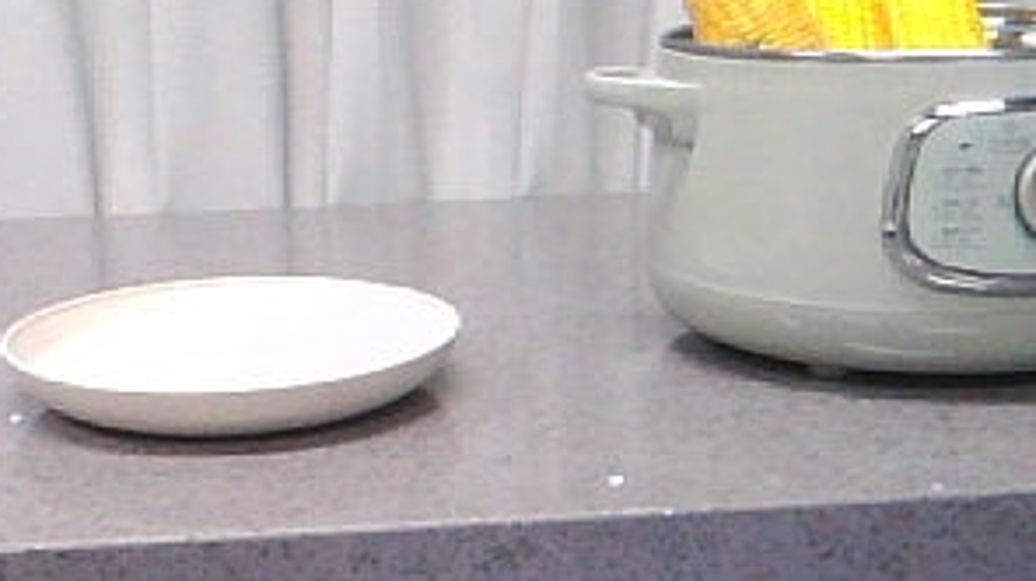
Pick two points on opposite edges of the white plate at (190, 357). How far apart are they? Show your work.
Physical span ≈ 18.3 cm
Edge pixels: (5, 357), (442, 357)
Apparent span = 442 - 5 = 437 px
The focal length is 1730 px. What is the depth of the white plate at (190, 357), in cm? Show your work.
Depth = focal length · physical span / apparent span = 1730 · 18.3 / 437 = 72.4 cm
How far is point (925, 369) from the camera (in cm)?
69.9
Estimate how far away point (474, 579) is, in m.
0.598
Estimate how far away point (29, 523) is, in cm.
60.4
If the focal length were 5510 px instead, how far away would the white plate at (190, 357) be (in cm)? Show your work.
Depth = focal length · physical span / apparent span = 5510 · 18.3 / 437 = 230.7 cm
